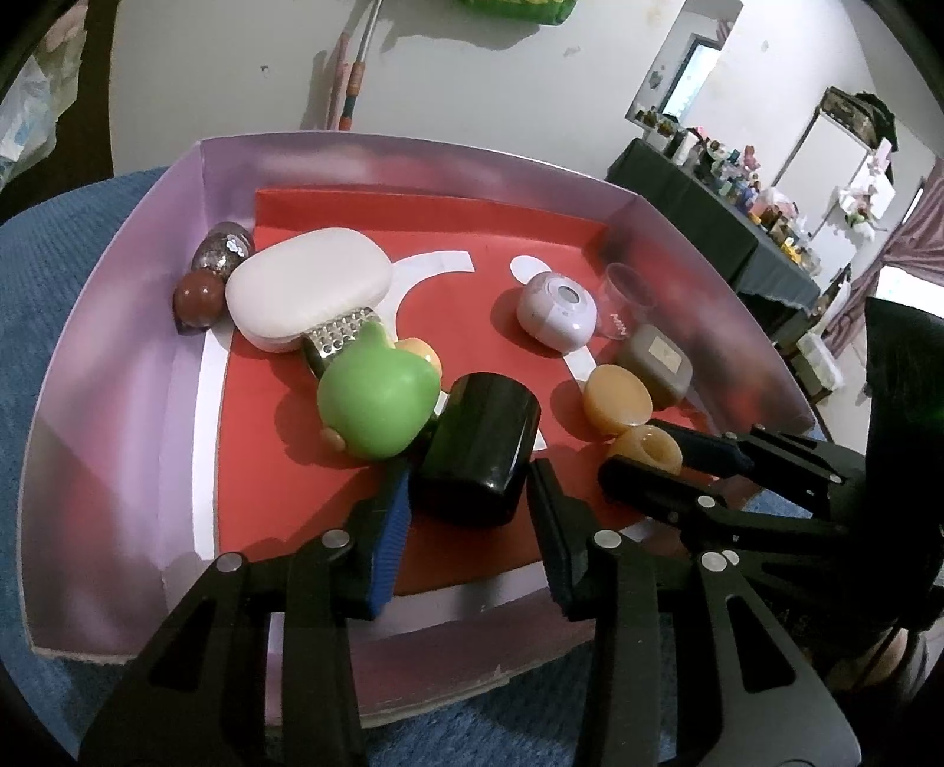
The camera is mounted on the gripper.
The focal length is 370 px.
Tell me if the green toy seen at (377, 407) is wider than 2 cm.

Yes

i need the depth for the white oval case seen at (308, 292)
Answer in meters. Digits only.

0.137

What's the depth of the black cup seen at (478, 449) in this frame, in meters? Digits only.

0.106

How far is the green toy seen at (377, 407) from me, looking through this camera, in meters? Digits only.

0.107

